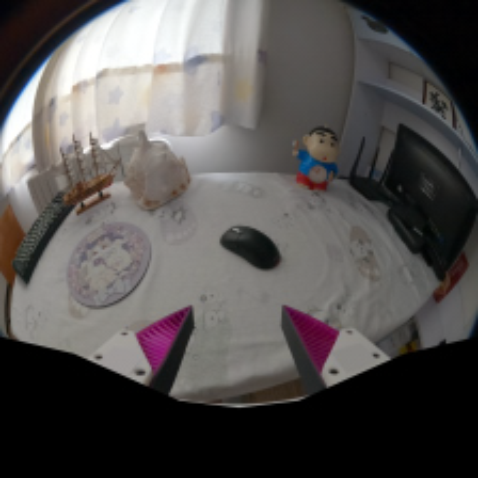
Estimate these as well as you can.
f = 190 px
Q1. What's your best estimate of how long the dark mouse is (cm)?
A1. 11.5 centimeters

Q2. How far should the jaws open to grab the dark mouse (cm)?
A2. 5.4 centimeters

